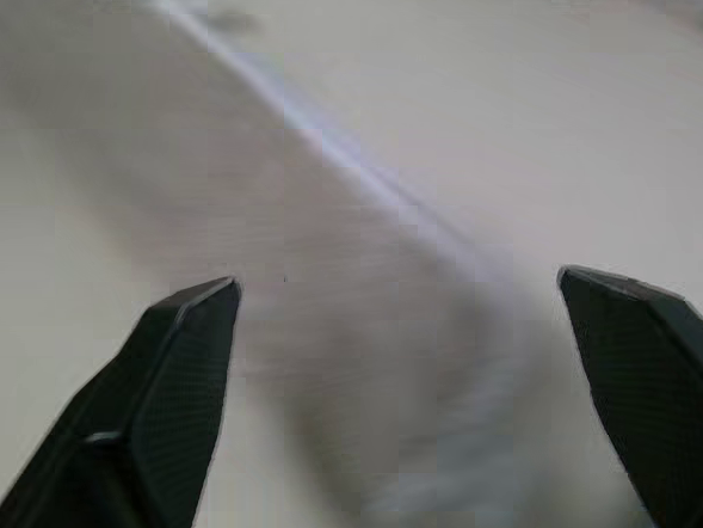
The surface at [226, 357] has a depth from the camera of 8.9 centimetres.
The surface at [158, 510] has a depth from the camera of 6.1 centimetres.
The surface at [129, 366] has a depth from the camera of 6.4 centimetres.
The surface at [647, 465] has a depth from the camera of 7.1 centimetres.
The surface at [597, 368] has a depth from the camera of 8.6 centimetres.
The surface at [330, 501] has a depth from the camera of 11.9 centimetres.
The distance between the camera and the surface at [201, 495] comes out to 7.3 centimetres.
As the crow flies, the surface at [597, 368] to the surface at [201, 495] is 7.2 centimetres.
